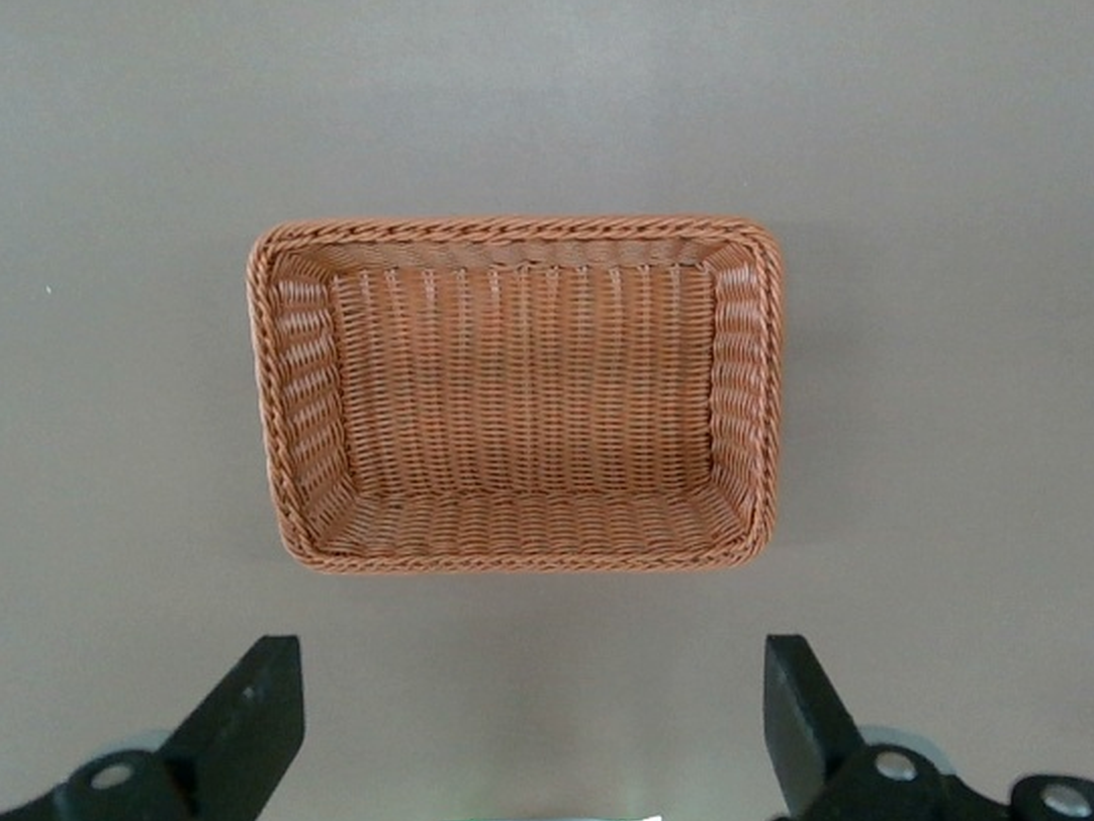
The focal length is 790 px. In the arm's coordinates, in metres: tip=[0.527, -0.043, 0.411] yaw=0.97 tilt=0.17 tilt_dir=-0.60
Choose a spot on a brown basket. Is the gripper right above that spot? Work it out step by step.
Brown basket: pixel (518, 393)
Spot straight below the gripper: (570, 298)
Offset right in the picture ~ -0.039 m
Offset up in the picture ~ -0.070 m
Picture right, in the arm's axes = (cos(yaw), sin(yaw)) = (cos(0.97), sin(0.97)) = (0.565, 0.825)
Picture up, in the arm's axes = (-sin(yaw), cos(yaw)) = (-0.825, 0.565)
Move = offset right * picture right + offset up * picture up = -0.039 * (0.565, 0.825) + (-0.070) * (-0.825, 0.565) = (0.036, -0.072) m
Goal = tip + move = (0.527, -0.043) + (0.036, -0.072) = (0.563, -0.115) m
Distance to move = sqrt(0.036**2 + (-0.072)**2) = 0.080 m
Lined up (within 0.02 m)? 0.080 >= 0.02, so no
